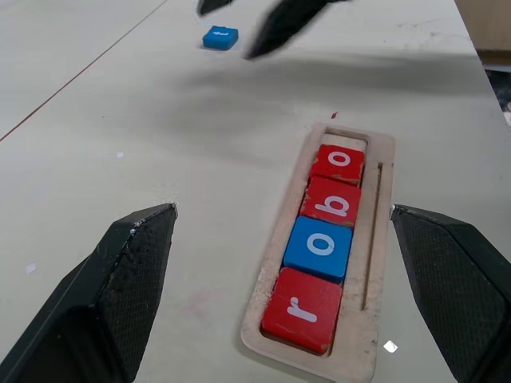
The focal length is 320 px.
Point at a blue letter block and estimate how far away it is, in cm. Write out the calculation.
Pixel: (219, 37)
Opposite edges: (203, 37), (237, 40)
Apparent span = √((237 − 203)² + (40 − 37)²) = 34 px
Physical span ≈ 3.7 cm
Depth = focal length × physical span / apparent span = 320 × 3.7 / 34 = 34.8 cm
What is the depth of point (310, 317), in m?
0.143
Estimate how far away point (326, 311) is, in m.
0.145
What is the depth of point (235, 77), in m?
0.297
